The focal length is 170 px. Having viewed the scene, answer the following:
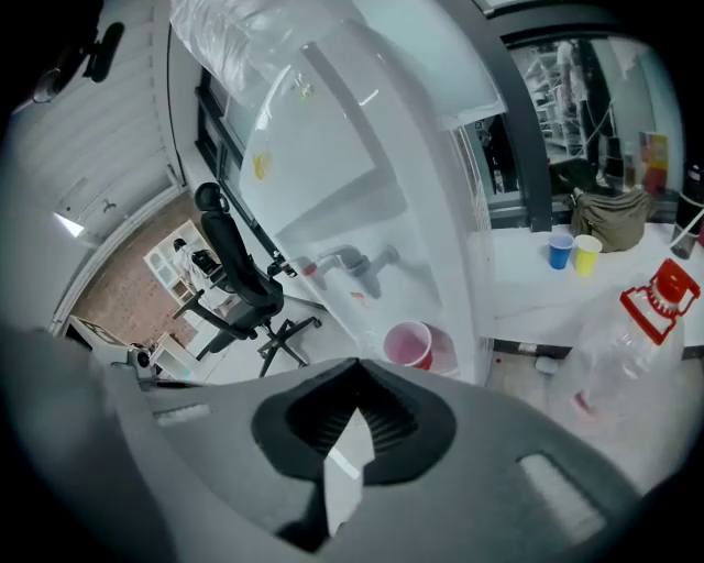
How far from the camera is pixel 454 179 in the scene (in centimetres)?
9.5

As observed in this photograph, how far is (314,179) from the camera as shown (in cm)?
12.6

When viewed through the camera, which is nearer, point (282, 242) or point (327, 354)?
point (282, 242)

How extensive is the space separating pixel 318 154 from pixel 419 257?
0.13m

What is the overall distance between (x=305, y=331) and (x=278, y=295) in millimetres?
501

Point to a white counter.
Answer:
(616, 279)

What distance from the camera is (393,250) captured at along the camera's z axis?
17.9 centimetres

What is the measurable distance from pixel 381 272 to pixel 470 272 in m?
0.12

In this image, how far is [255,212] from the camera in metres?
0.25

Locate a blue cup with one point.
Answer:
(561, 250)

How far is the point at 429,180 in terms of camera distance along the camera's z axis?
8.3cm

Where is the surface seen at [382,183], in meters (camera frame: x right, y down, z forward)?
(0.020, -0.071, 0.112)

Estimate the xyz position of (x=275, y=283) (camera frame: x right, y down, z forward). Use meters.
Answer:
(-0.555, 0.031, 1.095)

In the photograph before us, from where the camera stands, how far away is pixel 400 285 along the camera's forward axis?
21.2 cm

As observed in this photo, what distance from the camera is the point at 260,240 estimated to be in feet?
7.19

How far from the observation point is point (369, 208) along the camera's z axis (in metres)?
0.16

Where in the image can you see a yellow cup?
(587, 254)

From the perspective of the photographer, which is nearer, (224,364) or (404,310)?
(404,310)

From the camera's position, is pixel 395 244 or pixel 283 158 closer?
pixel 283 158

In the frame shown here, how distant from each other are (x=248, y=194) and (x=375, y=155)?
0.23 metres
